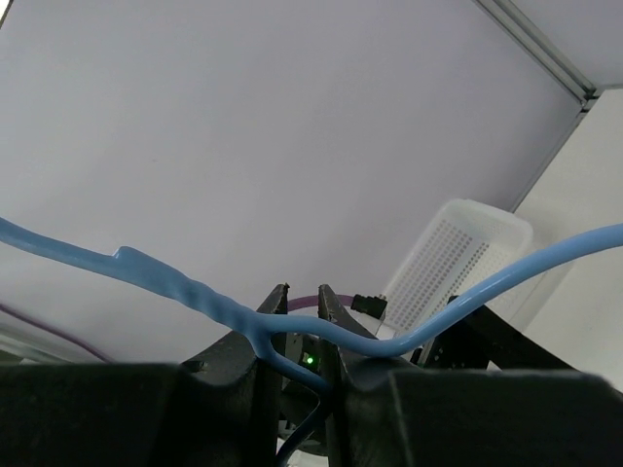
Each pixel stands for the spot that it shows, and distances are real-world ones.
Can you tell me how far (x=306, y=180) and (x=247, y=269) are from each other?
216 millimetres

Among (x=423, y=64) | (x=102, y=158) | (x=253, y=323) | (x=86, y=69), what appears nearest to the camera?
(x=253, y=323)

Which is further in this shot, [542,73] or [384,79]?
[542,73]

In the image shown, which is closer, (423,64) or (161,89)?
(161,89)

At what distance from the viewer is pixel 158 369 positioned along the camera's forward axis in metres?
0.03

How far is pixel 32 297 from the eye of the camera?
0.72m

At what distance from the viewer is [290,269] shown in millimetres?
796

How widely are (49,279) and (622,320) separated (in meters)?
0.94

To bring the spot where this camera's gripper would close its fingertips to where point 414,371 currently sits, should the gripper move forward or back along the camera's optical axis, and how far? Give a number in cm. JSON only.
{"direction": "back", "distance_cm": 11.4}

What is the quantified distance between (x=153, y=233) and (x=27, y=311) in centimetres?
29.0

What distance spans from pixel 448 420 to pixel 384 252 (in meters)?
0.81

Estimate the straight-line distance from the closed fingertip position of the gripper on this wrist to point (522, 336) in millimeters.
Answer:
175

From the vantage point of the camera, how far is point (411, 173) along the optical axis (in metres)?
0.78

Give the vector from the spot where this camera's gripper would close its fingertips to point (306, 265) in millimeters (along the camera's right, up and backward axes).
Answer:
(-8, -39, -650)

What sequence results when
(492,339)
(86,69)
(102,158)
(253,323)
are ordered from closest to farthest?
(253,323)
(492,339)
(86,69)
(102,158)

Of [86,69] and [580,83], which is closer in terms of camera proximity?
[86,69]

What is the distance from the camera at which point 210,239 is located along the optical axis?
745 mm

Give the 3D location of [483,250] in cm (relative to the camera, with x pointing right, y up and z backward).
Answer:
(35.5, -2.8, -78.6)

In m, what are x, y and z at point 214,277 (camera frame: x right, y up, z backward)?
(-0.196, -0.083, -0.771)

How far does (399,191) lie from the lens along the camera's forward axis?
78.4 centimetres

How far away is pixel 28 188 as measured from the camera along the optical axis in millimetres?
658

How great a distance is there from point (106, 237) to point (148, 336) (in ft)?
0.73

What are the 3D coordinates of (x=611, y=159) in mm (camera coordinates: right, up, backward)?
(504, 130, -632)

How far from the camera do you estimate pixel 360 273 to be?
0.83 metres

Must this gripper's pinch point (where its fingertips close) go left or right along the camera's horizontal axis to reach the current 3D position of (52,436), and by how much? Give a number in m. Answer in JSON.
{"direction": "left", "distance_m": 0.017}

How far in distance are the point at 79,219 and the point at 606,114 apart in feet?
3.22

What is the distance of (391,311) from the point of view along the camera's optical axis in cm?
83.5
